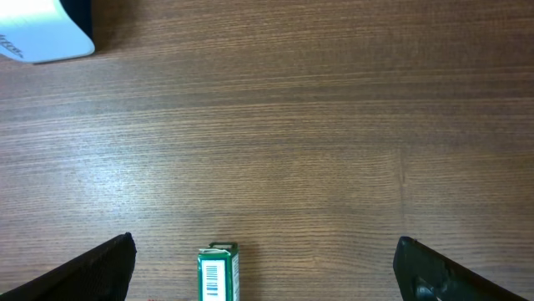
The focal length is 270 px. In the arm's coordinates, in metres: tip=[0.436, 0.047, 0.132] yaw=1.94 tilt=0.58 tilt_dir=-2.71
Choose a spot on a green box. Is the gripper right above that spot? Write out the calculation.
Green box: at (219, 256)
Where the gripper would land: (272, 214)
Error right in the picture ≈ -0.038 m
Error up in the picture ≈ -0.028 m
Picture right, in the arm's axes = (cos(yaw), sin(yaw)) = (cos(1.94), sin(1.94)) = (-0.361, 0.933)
Picture up, in the arm's axes = (-sin(yaw), cos(yaw)) = (-0.933, -0.361)
Move = error right · picture right + error up · picture up = -0.038 · (-0.361, 0.933) + (-0.028) · (-0.933, -0.361) = (0.040, -0.025) m
New position = tip + move = (0.436, 0.047) + (0.040, -0.025) = (0.476, 0.022) m
Length of the move = √(0.040² + (-0.025)²) = 0.047 m
Lined up (within 0.02 m)? 0.047 ≥ 0.02, so no
